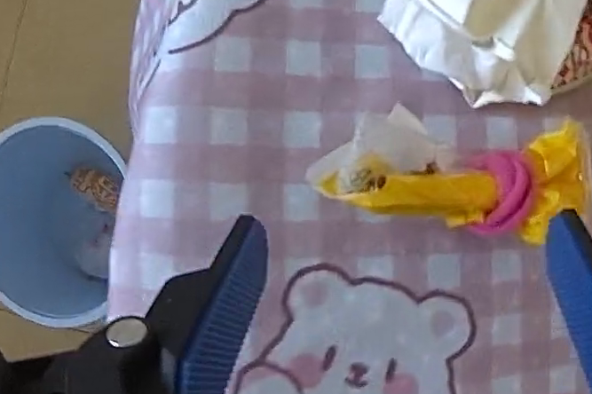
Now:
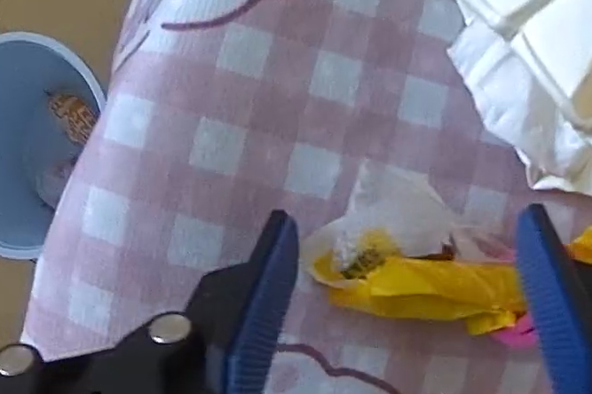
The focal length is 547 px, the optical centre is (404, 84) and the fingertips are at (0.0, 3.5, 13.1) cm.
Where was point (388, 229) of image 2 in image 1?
[376, 150]
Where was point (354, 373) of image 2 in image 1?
[370, 279]
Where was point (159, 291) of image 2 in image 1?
[208, 246]
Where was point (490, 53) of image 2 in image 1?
[407, 12]
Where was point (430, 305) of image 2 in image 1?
[419, 212]
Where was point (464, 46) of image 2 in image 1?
[389, 12]
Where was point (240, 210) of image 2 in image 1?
[257, 168]
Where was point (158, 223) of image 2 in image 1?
[198, 192]
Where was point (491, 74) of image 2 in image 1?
[412, 26]
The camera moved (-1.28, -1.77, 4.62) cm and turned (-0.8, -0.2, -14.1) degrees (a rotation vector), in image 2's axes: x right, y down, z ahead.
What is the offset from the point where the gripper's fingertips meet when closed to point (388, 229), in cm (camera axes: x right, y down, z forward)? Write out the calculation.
In image 1: (376, 150)
Lens distortion: small
Without the rotation = (376, 150) rotated by (0.8, 0.2, 14.1) degrees = (364, 134)
Disparity in y = 134 - 229 = -95 px
Pixels from centre = 134 - 84 = 50 px
Depth = (focal length * move down - pixels from centre * move ahead) / disparity = (547 * (-1.77) - 50 * 4.62) / (-95) = (-968.19 - 231) / (-95) = -1199.19 / (-95) = 12.6 cm
Right of the camera = (x - centre x) * depth / focal length = (388 - 404) * 12.6 / 547 = -0.4 cm
Down from the camera = (y - centre y) * depth / focal length = (229 - 84) * 12.6 / 547 = 3.3 cm
From the fingertips = (right, down, depth) - fingertips = (-0.4, 3.3, 12.6) - (0.0, 3.5, 13.1) = (-0.4, -0.2, -0.5) cm
Would closing now pinch that exact spot? yes
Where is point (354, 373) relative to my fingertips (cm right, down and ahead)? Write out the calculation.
In image 1: (370, 279)
Lens distortion: too large to triangulate
Depth by eye: about 12.8 cm
Right of the camera: about -1.3 cm
Down from the camera: about 7.5 cm
From the fingertips = (right, down, depth) - fingertips = (-1.3, 7.5, 12.8) - (0.0, 3.5, 13.1) = (-1.3, 4.0, -0.3) cm
Would closing now pinch that exact spot? no
